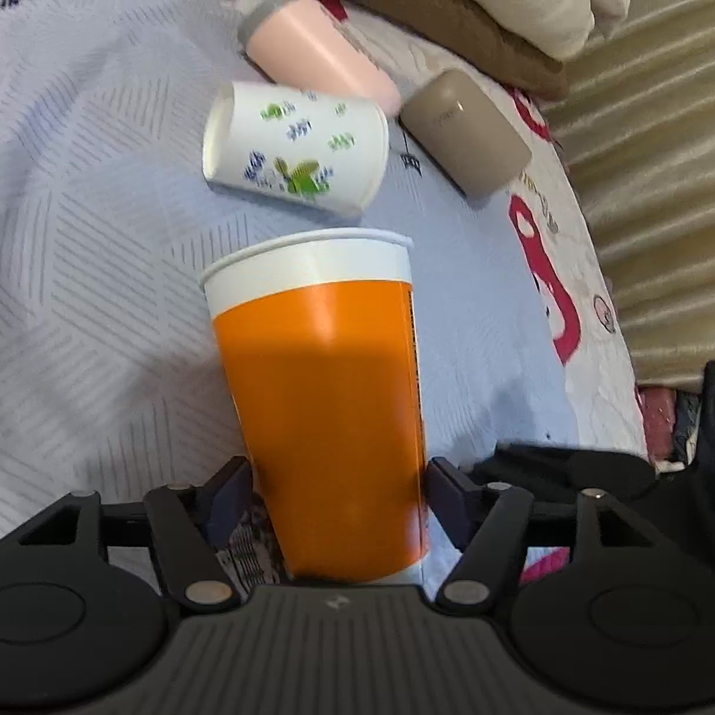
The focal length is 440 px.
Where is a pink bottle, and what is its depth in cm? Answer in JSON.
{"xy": [318, 53], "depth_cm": 21.6}
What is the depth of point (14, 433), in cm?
12.5
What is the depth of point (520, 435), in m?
0.329
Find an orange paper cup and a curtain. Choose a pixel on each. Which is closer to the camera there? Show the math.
Orange paper cup: pixel (323, 400), depth ≈ 13.8 cm
Curtain: pixel (682, 176), depth ≈ 70.4 cm
Depths: 13.8 < 70.4
Closer to the camera: orange paper cup
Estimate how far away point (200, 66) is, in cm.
21.8
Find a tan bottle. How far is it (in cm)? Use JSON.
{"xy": [464, 129], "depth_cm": 30.5}
